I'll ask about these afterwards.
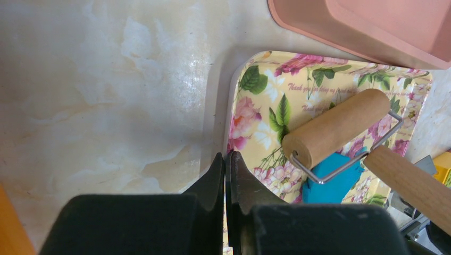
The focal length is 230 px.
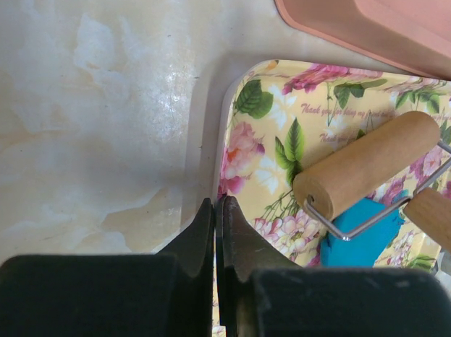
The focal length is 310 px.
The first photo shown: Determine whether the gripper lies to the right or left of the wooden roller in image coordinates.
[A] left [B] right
A

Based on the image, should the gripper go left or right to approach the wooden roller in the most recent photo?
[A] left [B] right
B

